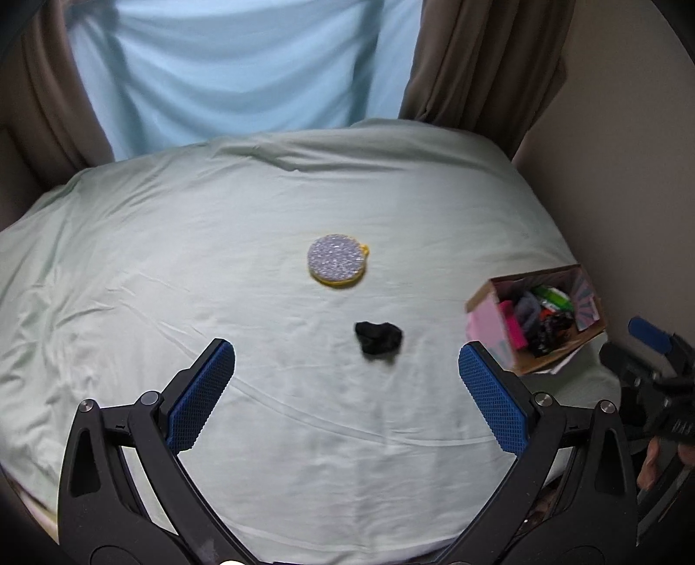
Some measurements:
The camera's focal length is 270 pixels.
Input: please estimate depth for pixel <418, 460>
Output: It's 32.4 cm away.
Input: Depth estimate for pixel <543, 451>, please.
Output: Somewhere near 4.3 cm.
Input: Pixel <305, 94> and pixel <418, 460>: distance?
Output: That's roughly 105.8 cm.
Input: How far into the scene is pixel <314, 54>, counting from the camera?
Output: Estimated at 66.3 cm.
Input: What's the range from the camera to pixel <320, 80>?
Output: That's 75.7 cm.
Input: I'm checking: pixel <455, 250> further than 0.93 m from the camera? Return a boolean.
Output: False
